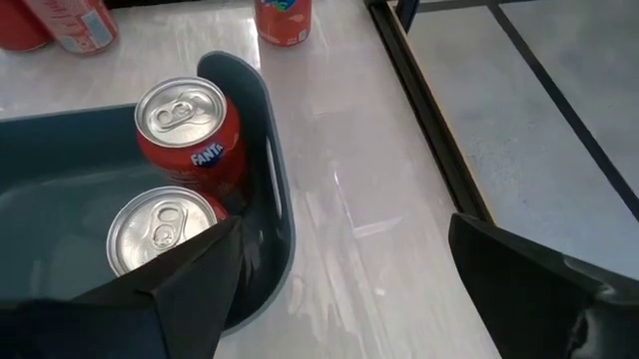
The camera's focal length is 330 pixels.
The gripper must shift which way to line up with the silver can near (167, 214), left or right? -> The silver can near (167, 214)? left.
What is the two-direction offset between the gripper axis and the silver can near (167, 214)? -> To center the silver can near (167, 214) on the tool axis, the gripper moves 9.2 cm to the left and 2.2 cm down.
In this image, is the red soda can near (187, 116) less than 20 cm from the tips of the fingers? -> Yes
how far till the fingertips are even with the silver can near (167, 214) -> Something like 6.0 cm.
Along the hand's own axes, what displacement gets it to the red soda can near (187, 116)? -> Move 9.2 cm to the left, 2.3 cm up and 10.5 cm forward.
